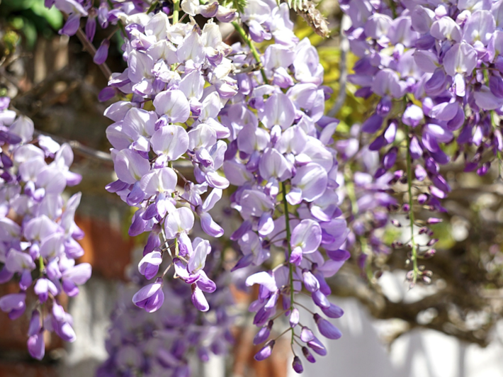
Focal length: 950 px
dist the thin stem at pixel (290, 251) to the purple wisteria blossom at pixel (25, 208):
0.191 metres.
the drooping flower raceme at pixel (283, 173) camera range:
0.582 metres.
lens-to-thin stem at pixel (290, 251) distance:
0.572 metres.
